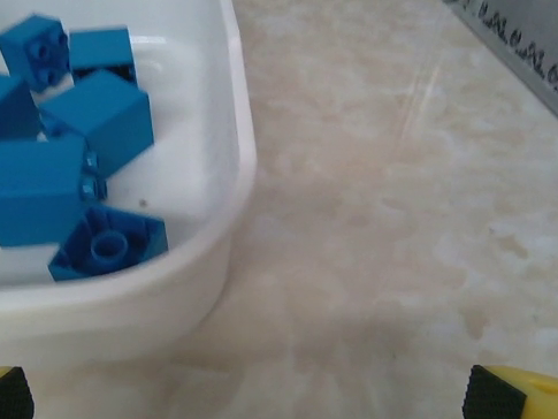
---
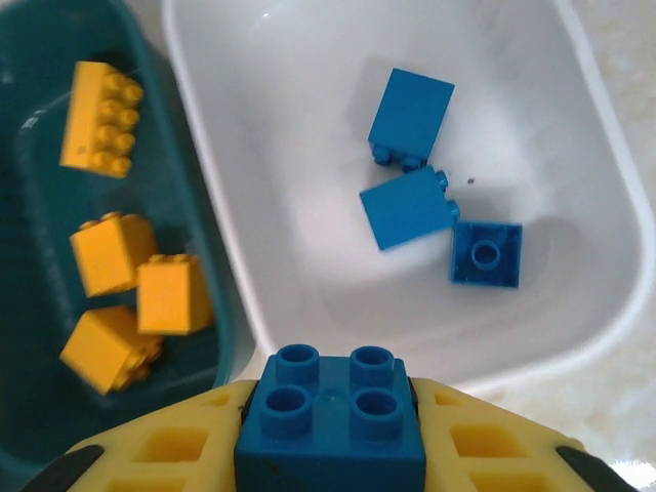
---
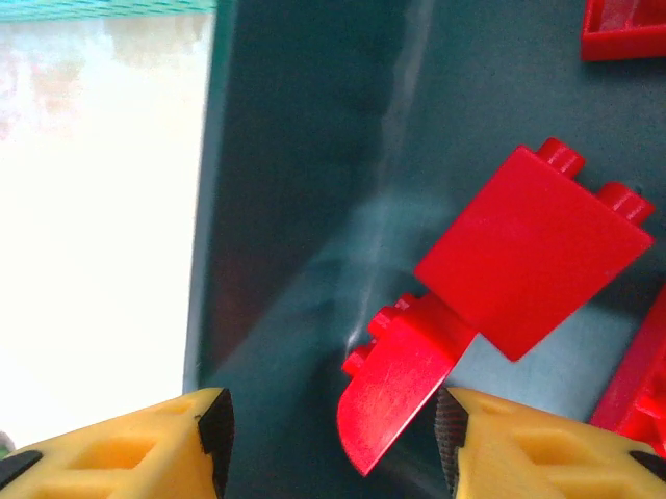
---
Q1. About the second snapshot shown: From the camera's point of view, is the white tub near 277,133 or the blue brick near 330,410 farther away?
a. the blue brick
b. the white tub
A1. b. the white tub

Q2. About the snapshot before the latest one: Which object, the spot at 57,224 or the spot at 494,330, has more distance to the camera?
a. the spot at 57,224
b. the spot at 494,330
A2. a. the spot at 57,224

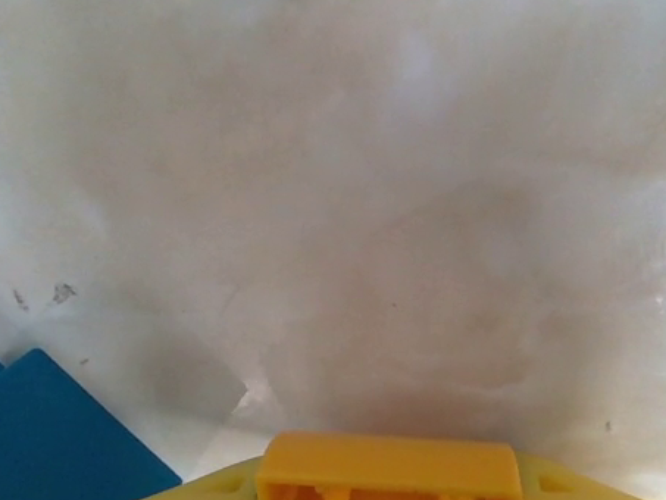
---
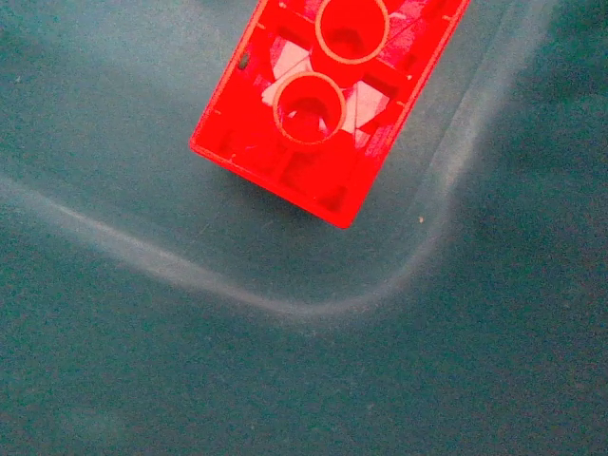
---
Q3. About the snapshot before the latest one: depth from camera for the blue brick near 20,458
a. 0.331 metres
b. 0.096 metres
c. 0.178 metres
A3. b. 0.096 metres

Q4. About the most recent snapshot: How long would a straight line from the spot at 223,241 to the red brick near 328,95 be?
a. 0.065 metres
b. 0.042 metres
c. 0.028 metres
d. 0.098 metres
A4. b. 0.042 metres

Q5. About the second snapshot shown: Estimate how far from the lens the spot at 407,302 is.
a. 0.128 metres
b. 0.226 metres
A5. b. 0.226 metres

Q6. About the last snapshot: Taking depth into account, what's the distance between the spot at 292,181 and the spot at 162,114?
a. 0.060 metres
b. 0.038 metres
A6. b. 0.038 metres

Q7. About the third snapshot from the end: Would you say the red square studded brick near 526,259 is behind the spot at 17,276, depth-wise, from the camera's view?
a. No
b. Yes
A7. a. No

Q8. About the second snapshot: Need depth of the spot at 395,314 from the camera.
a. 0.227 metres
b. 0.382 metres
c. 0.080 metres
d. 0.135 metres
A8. a. 0.227 metres

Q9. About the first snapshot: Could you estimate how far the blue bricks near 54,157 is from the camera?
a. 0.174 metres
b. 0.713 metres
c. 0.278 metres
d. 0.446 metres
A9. a. 0.174 metres

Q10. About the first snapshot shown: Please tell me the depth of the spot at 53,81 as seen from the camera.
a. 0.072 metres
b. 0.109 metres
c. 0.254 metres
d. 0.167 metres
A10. c. 0.254 metres

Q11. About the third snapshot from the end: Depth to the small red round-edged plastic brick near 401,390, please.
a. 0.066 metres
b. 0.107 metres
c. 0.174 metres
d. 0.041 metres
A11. b. 0.107 metres

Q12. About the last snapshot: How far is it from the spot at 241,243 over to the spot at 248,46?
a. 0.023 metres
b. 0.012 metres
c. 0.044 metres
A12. c. 0.044 metres

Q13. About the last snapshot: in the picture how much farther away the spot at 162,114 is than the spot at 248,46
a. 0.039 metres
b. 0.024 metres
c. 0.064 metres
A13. b. 0.024 metres

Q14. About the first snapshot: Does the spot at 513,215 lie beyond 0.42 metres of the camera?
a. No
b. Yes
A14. a. No

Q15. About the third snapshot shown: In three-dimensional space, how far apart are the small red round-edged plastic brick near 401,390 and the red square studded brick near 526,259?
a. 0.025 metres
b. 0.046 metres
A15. b. 0.046 metres

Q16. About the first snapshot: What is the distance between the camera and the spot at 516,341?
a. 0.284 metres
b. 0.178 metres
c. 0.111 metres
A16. b. 0.178 metres

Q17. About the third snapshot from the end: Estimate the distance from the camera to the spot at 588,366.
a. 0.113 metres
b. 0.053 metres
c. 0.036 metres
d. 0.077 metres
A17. a. 0.113 metres

